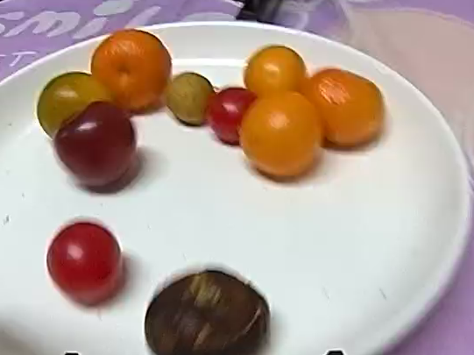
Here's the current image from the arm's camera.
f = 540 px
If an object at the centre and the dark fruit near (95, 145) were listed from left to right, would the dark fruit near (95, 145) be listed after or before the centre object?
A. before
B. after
A
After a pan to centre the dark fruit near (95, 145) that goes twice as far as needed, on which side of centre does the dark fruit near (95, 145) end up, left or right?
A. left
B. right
B
